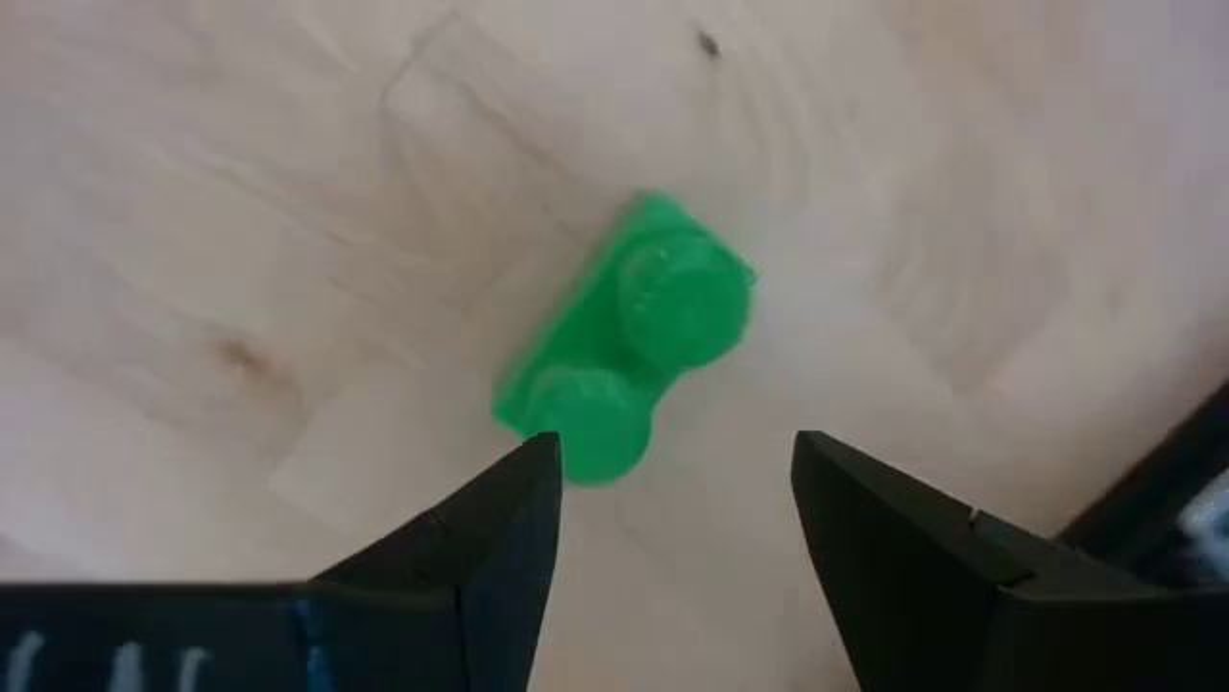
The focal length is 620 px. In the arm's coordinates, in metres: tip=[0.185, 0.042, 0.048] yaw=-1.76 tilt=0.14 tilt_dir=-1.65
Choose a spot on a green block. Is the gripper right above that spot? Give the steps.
Green block: pixel (655, 308)
Going straight down, the gripper lands at: (637, 369)
Error right in the picture ≈ 0.002 m
Error up in the picture ≈ 0.019 m
Picture right, in the arm's axes = (cos(yaw), sin(yaw)) = (cos(-1.76), sin(-1.76)) = (-0.188, -0.982)
Picture up, in the arm's axes = (-sin(yaw), cos(yaw)) = (0.982, -0.188)
Move = error right · picture right + error up · picture up = 0.002 · (-0.188, -0.982) + 0.019 · (0.982, -0.188) = (0.018, -0.006) m
Goal = tip + move = (0.185, 0.042) + (0.018, -0.006) = (0.203, 0.036) m
Length of the move = √(0.018² + (-0.006)²) = 0.019 m
Lined up (within 0.02 m)? 0.019 < 0.02, so yes
